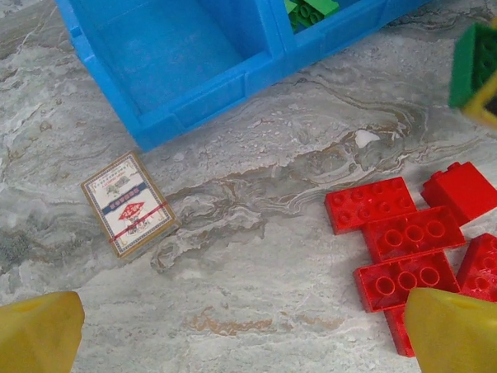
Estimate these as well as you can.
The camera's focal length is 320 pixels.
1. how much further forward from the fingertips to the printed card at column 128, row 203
18.5 cm.
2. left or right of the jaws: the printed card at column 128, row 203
Left.
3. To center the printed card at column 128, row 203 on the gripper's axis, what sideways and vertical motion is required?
Left by 10.1 cm, down by 6.6 cm.
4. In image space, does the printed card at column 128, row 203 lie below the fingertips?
No.
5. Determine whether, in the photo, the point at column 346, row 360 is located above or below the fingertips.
Below.
